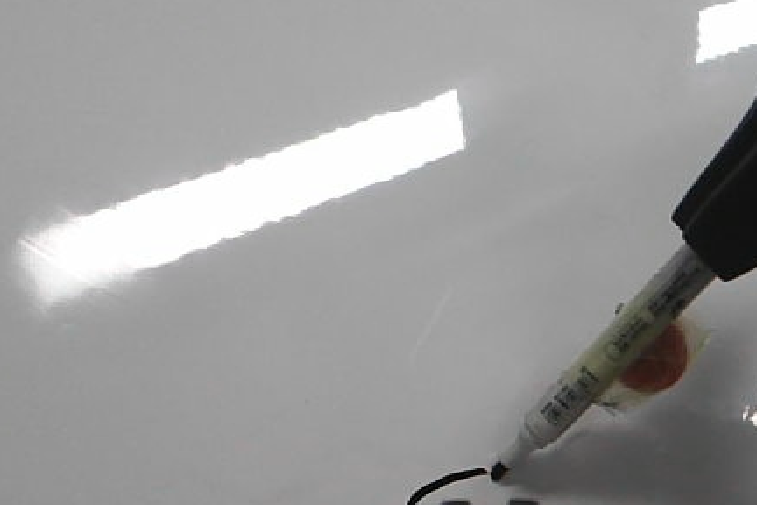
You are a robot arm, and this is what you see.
the red blob, width
(Unit: inches) Format: JSON
=> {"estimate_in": 0.6}
Compute the real length of the red blob. (Unit: inches) Format: JSON
=> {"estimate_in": 0.9}
what's the real distance the white marker located at (684, 277) to the red blob located at (665, 362)
(Unit: inches) Format: JSON
=> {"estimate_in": 1.3}
